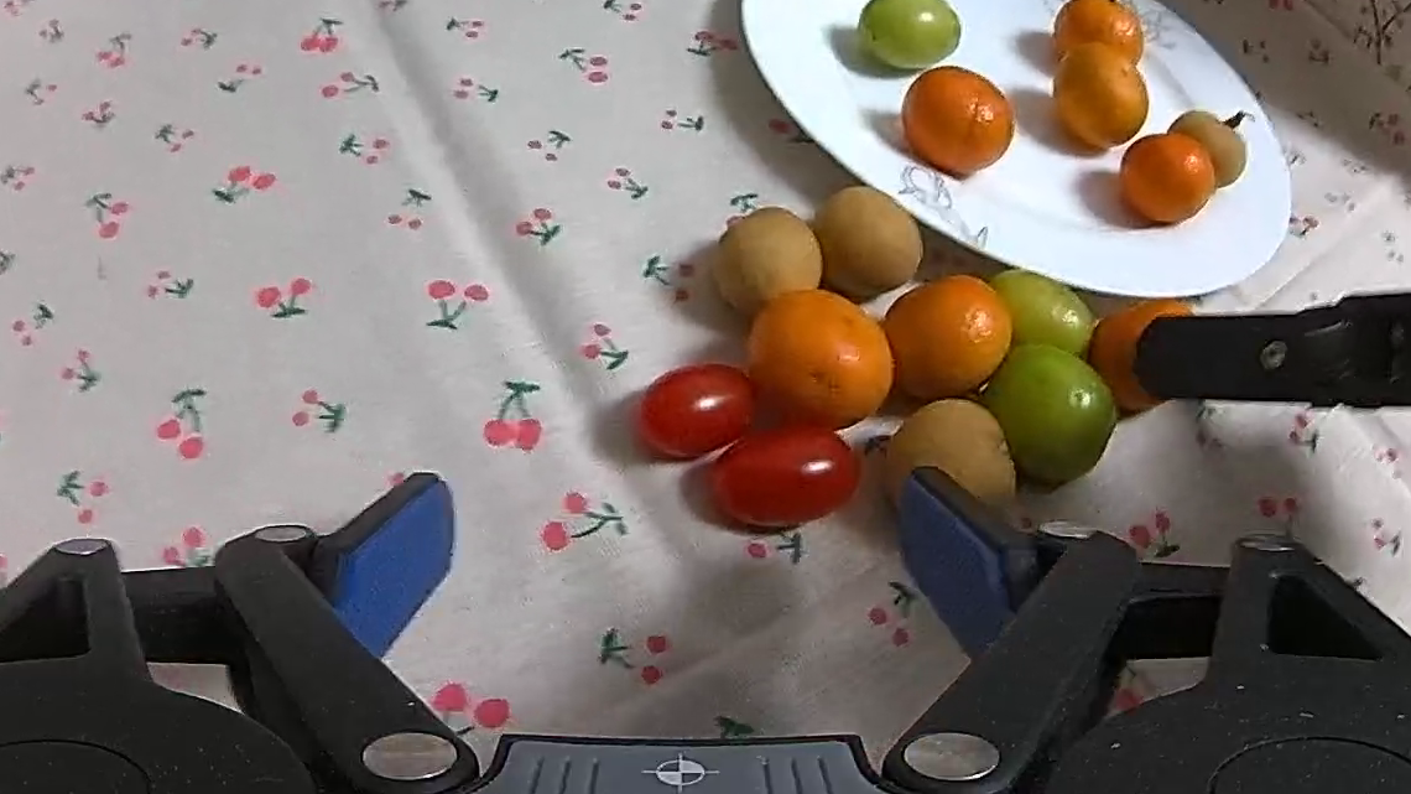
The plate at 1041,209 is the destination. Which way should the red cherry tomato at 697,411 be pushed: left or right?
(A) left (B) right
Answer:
B
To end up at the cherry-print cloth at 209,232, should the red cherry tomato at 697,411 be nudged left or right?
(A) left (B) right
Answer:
A
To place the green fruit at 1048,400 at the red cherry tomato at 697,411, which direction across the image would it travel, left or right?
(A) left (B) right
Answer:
A
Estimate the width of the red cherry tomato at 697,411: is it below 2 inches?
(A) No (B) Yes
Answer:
B
